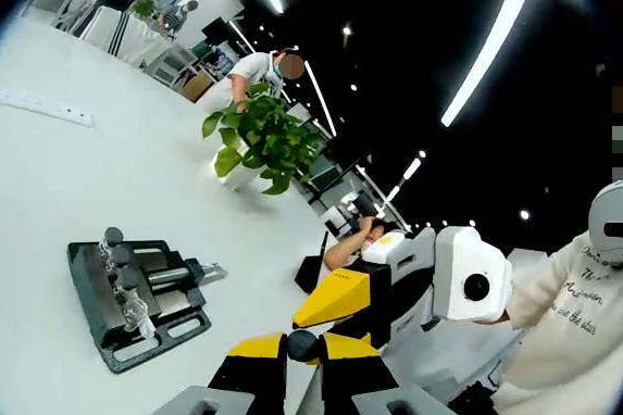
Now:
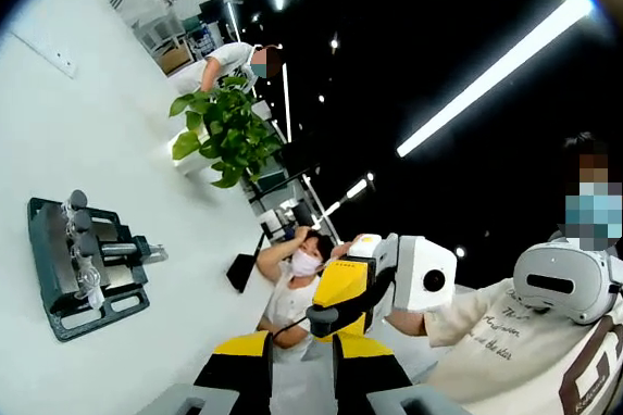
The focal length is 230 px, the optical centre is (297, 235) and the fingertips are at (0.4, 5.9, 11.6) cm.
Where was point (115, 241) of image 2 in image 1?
[165, 268]
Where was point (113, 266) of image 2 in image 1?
[164, 294]
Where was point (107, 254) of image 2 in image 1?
[155, 283]
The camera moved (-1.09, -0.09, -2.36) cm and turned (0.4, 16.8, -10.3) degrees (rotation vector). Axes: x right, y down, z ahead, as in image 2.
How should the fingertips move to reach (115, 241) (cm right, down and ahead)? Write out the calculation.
Match in image 1: (165, 268)
Lens distortion: too large to triangulate
Depth ≈ 19.9 cm
Right of the camera ≈ -20.6 cm
Down from the camera ≈ 0.7 cm
From the fingertips = (right, down, depth) - fingertips = (-20.6, 0.7, 19.9) - (0.4, 5.9, 11.6) = (-21.0, -5.2, 8.3) cm
Between the fingers? no
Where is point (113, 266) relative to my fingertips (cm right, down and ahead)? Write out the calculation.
Match in image 1: (164, 294)
Lens distortion: too large to triangulate
Depth ≈ 18.7 cm
Right of the camera ≈ -19.9 cm
Down from the camera ≈ 3.4 cm
From the fingertips = (right, down, depth) - fingertips = (-19.9, 3.4, 18.7) - (0.4, 5.9, 11.6) = (-20.3, -2.5, 7.1) cm
Between the fingers? no
